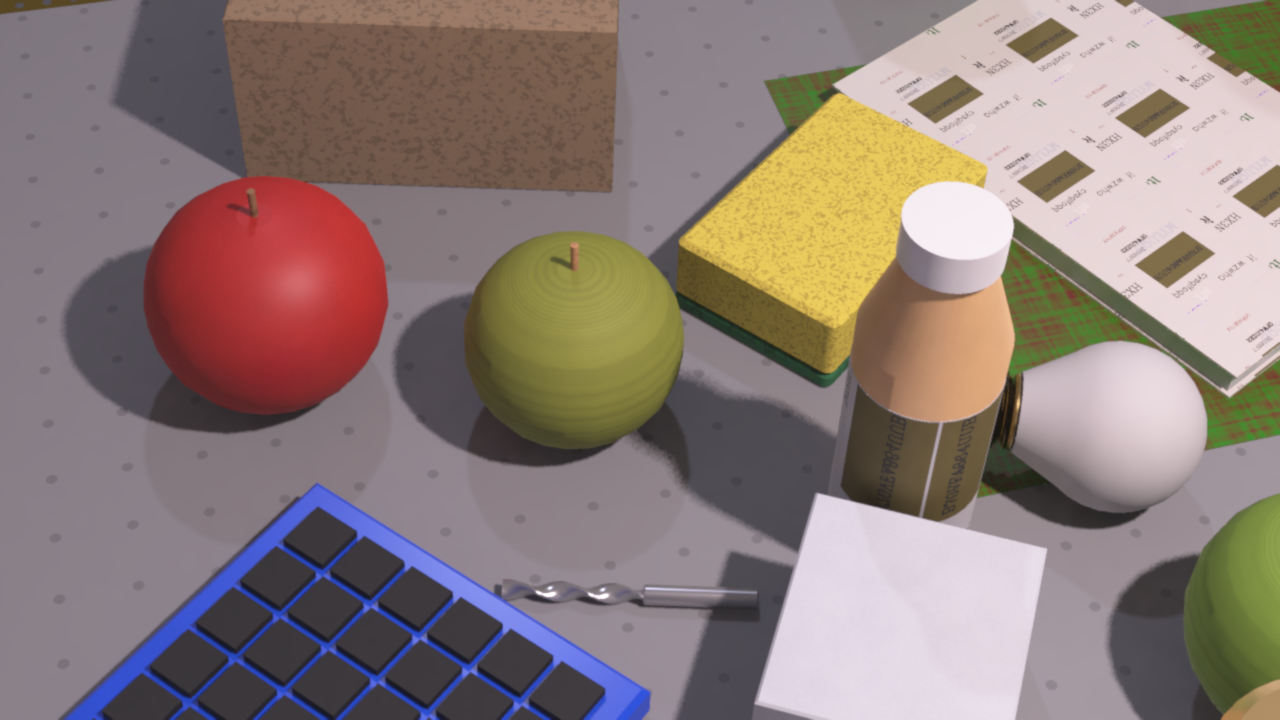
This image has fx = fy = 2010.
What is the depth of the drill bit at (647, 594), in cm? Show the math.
True size ≈ 7.9 cm
Endpoints: (502, 589), (758, 598)
Apparent size = √((758 - 502)² + (598 - 589)²) = 256 px
Depth = focal length · true size / apparent size = 2010 · 7.9 / 256 = 62.0 cm
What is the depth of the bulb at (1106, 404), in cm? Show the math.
True size ≈ 5.2 cm
Endpoints: (1082, 504), (1122, 341)
Apparent size = √((1122 - 1082)² + (504 - 341)²) = 168 px
Depth = focal length · true size / apparent size = 2010 · 5.2 / 168 = 62.2 cm
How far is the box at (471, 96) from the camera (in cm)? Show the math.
True size ≈ 13.5 cm
Endpoints: (235, 96), (615, 96)
Apparent size = 615 - 235 = 380 px
Depth = focal length · true size / apparent size = 2010 · 13.5 / 380 = 71.4 cm
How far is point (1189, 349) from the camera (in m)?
0.693
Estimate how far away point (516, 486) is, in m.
0.653
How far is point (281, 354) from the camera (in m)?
0.625
